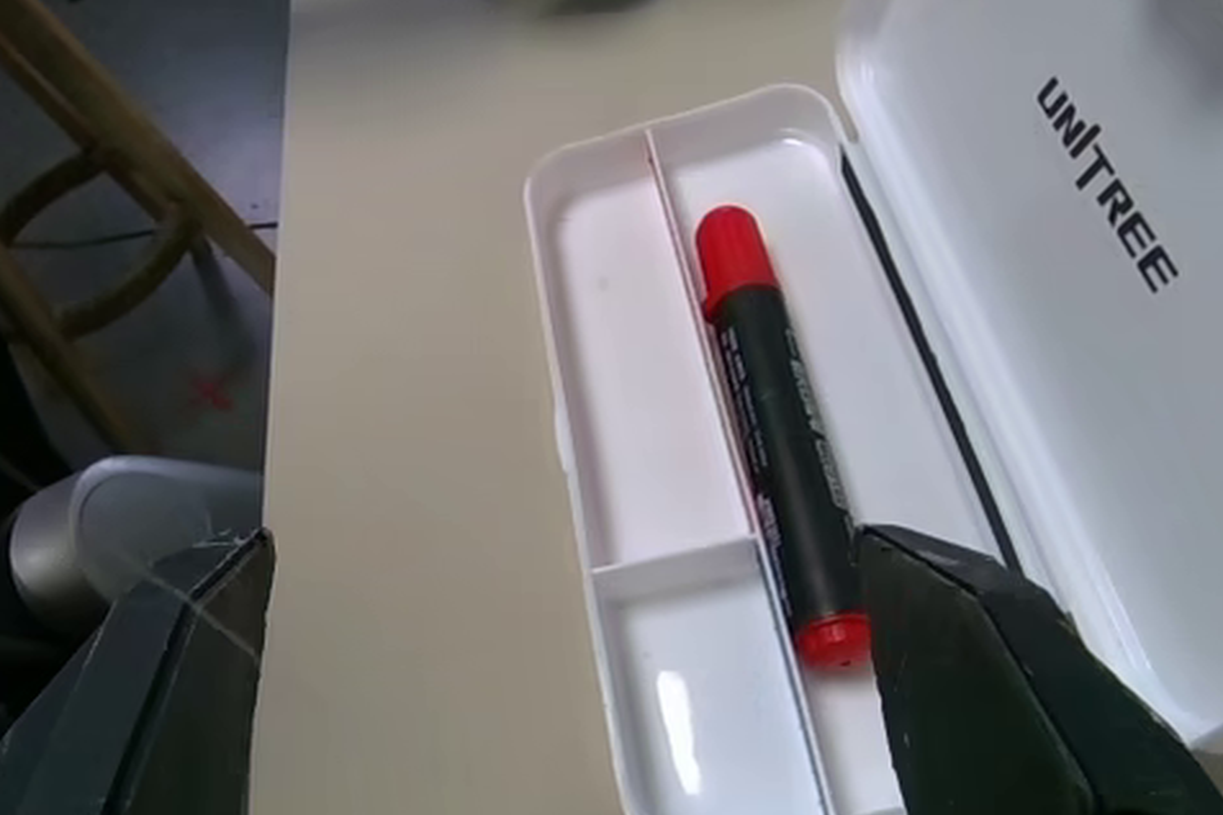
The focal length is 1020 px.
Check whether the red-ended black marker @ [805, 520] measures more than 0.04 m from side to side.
no
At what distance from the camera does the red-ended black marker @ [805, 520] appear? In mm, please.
It's roughly 208 mm from the lens.
